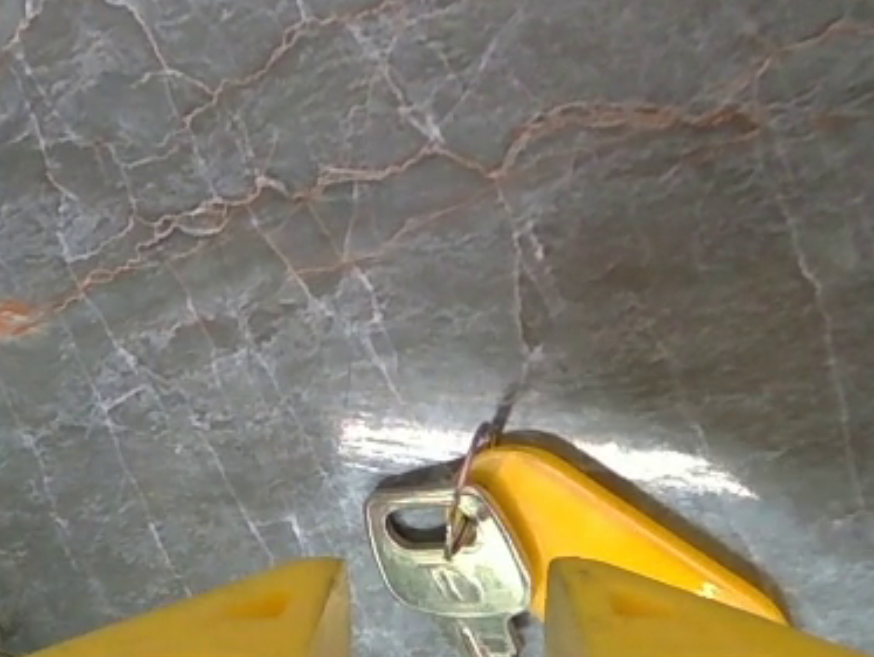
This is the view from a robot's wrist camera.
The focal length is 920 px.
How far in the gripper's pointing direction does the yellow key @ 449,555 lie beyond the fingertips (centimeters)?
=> 2.6 centimeters
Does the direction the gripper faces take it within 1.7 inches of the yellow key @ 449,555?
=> Yes
